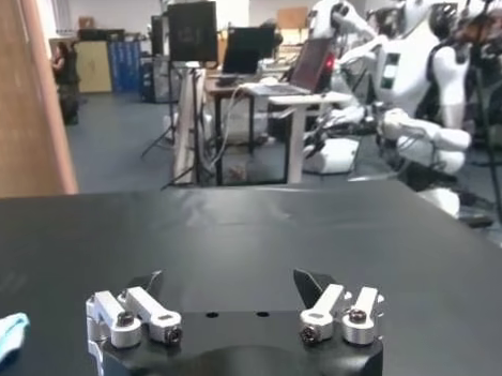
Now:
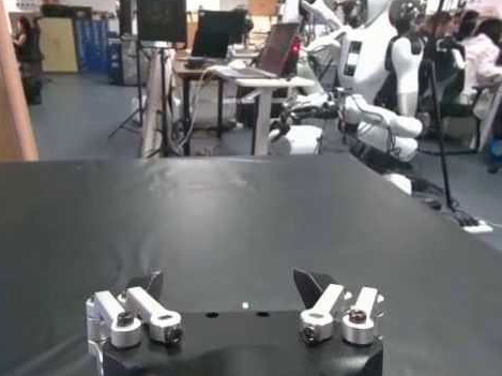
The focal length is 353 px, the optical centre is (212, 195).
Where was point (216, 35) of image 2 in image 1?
[246, 52]
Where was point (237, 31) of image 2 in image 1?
[267, 46]
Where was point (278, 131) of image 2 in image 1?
[313, 146]
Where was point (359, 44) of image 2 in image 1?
[396, 56]
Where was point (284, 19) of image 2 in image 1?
[315, 33]
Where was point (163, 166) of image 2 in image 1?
[200, 198]
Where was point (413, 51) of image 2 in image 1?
[458, 61]
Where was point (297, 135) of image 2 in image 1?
[331, 149]
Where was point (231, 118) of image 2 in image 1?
[263, 132]
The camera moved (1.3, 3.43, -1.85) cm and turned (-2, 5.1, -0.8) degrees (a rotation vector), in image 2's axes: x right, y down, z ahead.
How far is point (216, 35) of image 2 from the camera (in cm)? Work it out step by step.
In image 1: (246, 52)
Lens distortion: small
With the camera's turn undone = (246, 52) rotated by (2, -5.1, 0.8) degrees = (217, 38)
Parallax in y = 38 - 35 = 3 px, too small to triangulate
Estimated depth ≈ 308.9 cm
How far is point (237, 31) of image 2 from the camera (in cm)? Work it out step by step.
In image 1: (267, 46)
Lens distortion: small
With the camera's turn undone = (267, 46) rotated by (2, -5.1, 0.8) degrees = (238, 33)
Parallax in y = 33 - 31 = 2 px, too small to triangulate
Estimated depth ≈ 373.7 cm
